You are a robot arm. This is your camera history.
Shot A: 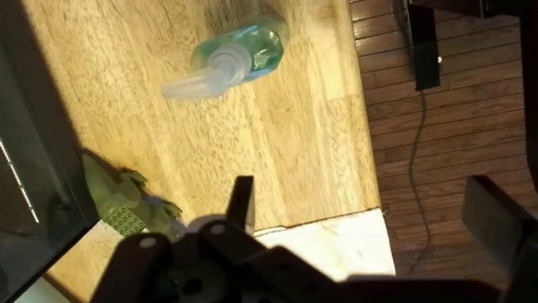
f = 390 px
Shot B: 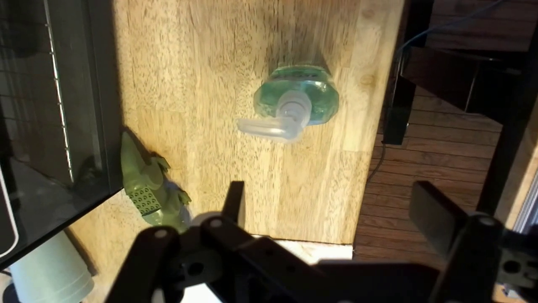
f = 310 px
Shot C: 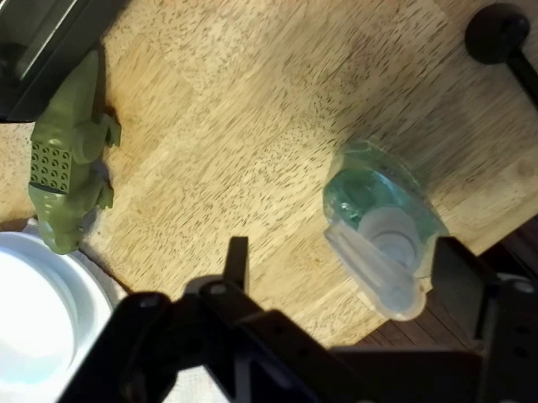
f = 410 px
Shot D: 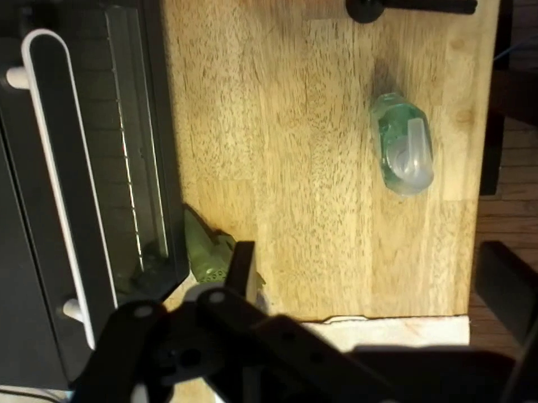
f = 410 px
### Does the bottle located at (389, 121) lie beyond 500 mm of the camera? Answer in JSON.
{"value": false}

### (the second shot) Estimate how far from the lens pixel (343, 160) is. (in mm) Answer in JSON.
{"value_mm": 384}

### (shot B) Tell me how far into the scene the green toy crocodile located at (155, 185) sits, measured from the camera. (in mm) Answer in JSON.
{"value_mm": 381}

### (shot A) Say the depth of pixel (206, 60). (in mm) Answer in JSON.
{"value_mm": 279}

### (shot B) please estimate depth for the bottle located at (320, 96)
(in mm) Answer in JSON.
{"value_mm": 250}

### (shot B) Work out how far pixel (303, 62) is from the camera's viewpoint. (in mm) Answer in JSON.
{"value_mm": 347}

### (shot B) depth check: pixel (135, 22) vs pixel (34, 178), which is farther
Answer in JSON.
{"value": "pixel (135, 22)"}

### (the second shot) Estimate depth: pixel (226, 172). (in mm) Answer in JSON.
{"value_mm": 408}

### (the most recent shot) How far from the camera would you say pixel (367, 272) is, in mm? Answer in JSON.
{"value_mm": 458}

